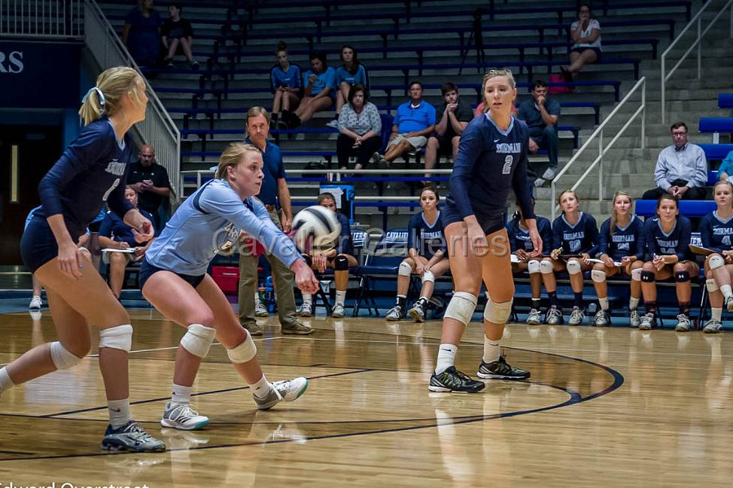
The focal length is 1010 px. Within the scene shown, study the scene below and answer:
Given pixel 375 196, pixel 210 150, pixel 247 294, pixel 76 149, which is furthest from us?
pixel 210 150

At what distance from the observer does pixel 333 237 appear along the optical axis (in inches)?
284

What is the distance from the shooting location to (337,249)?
1204 centimetres

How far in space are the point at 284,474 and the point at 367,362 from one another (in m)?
3.73

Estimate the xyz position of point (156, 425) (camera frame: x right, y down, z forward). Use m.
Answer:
(-0.97, 0.83, 4.66)

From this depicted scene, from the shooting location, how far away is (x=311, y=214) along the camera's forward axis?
7103 millimetres

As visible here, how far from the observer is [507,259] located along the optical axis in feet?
20.1

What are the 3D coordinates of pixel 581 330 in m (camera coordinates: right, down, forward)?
(2.21, 0.89, 10.41)

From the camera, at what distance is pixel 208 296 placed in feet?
15.9

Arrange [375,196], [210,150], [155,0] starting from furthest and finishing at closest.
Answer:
[155,0] → [210,150] → [375,196]

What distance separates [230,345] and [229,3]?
16756mm

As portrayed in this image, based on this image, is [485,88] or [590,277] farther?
[590,277]

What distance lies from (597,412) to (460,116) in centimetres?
1003

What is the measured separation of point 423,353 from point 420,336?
59.1 inches

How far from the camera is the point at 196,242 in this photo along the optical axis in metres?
4.74

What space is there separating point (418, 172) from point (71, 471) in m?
10.2

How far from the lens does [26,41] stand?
1700 cm

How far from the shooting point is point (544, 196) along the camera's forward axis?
555 inches

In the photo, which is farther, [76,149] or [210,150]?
[210,150]

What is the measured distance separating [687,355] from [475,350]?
1670 mm

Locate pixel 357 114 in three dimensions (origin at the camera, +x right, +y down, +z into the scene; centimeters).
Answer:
(-14, -195, 1522)

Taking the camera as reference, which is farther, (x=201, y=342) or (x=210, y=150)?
(x=210, y=150)

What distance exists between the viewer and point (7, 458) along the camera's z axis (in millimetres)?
3863
